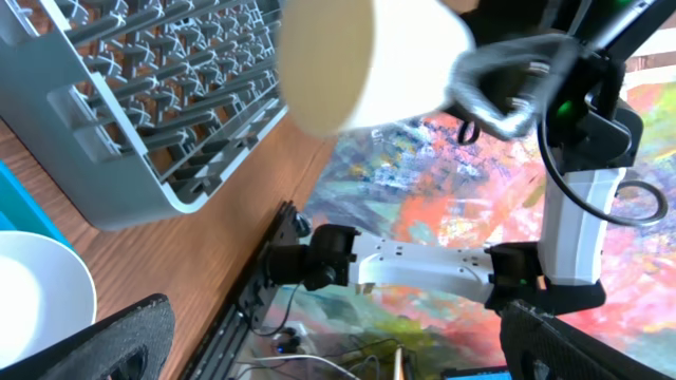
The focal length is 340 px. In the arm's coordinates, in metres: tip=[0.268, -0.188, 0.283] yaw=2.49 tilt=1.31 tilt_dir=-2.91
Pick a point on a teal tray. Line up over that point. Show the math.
Teal tray: at (24, 216)
Spot straight below the gripper: left of the image
Error right in the image ≈ 0.051 m
Error up in the image ≈ 0.077 m
Image right, in the arm's axes = (cos(yaw), sin(yaw)) = (cos(2.49), sin(2.49)) = (-0.795, 0.606)
Image up, in the arm's axes = (-sin(yaw), cos(yaw)) = (-0.606, -0.795)
Move = error right · image right + error up · image up = 0.051 · (-0.795, 0.606) + 0.077 · (-0.606, -0.795) = (-0.087, -0.030) m
Target = tip + move = (0.268, -0.188) + (-0.087, -0.030) = (0.181, -0.218) m
Distance to move = √((-0.087)² + (-0.030)²) = 0.092 m
Lined up already (within 0.02 m)? 0.092 ≥ 0.02, so no
